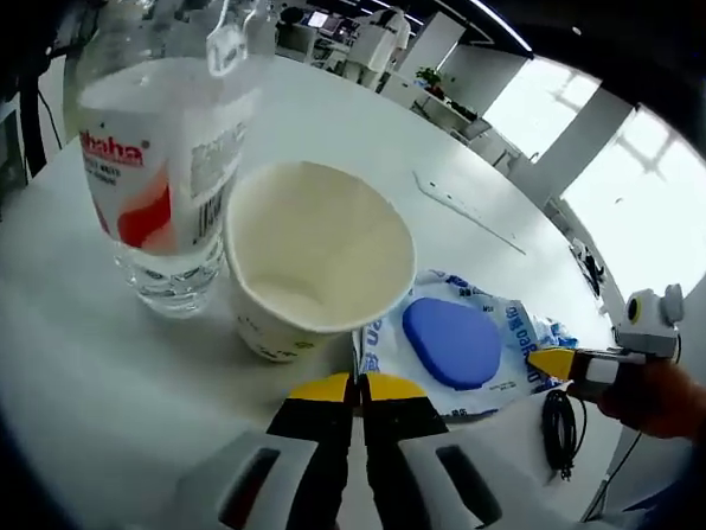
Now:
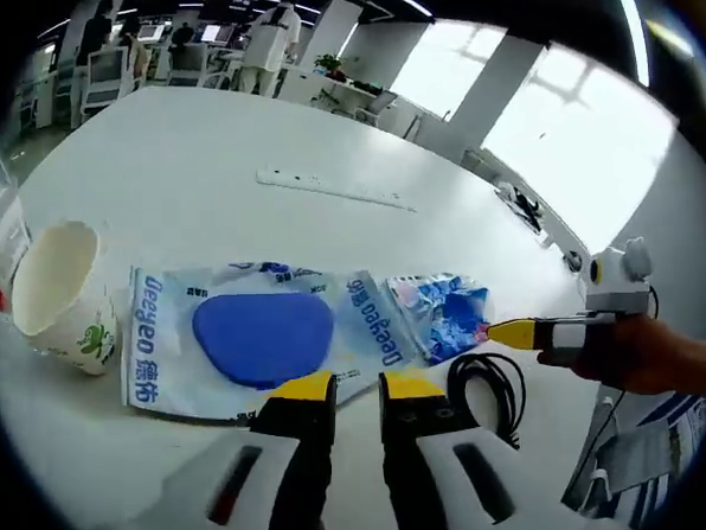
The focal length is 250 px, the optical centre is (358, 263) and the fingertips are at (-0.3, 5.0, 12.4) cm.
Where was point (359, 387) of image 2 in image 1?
[509, 398]
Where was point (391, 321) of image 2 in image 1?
[537, 347]
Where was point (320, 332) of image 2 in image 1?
[492, 347]
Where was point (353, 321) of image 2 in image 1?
[511, 342]
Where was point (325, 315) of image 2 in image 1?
[495, 333]
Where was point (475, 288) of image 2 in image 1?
[569, 337]
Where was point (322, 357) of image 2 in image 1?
[495, 370]
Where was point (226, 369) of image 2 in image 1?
[438, 369]
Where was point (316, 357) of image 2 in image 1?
[491, 369]
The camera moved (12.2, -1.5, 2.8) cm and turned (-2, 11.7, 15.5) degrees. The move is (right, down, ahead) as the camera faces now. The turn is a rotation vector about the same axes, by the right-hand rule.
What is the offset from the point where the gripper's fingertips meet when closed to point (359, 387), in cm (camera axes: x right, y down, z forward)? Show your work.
Match in image 1: (509, 398)
Lens distortion: too large to triangulate
Depth ≈ 16.7 cm
Right of the camera ≈ 0.1 cm
Down from the camera ≈ 9.0 cm
Offset = (right, down, depth) - fingertips = (0.1, 9.0, 16.7) - (-0.3, 5.0, 12.4) = (0.4, 4.0, 4.3) cm
Between the fingers? no
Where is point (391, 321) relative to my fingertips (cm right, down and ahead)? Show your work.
Match in image 1: (537, 347)
Lens distortion: too large to triangulate
Depth ≈ 20.0 cm
Right of the camera ≈ 2.7 cm
Down from the camera ≈ 4.8 cm
Offset = (right, down, depth) - fingertips = (2.7, 4.8, 20.0) - (-0.3, 5.0, 12.4) = (3.0, -0.2, 7.6) cm
Between the fingers? no
